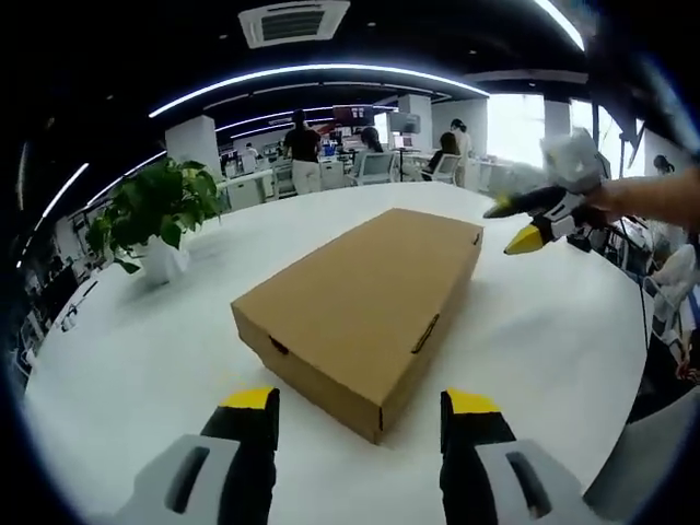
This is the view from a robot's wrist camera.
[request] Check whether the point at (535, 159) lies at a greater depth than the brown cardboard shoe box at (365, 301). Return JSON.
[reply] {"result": true}
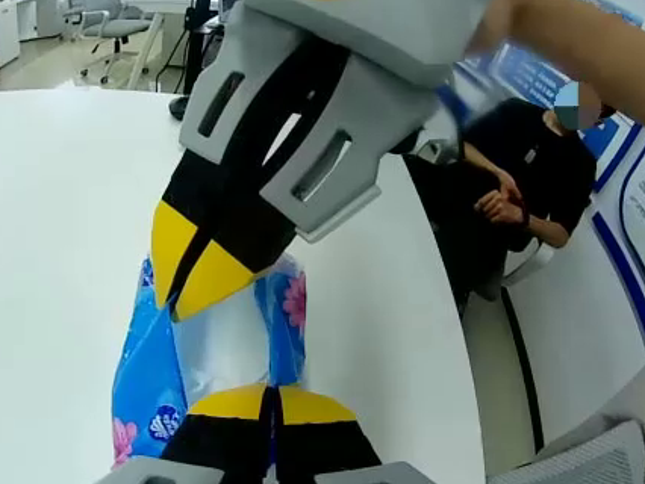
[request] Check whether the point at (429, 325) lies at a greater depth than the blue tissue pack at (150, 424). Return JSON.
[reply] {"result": true}
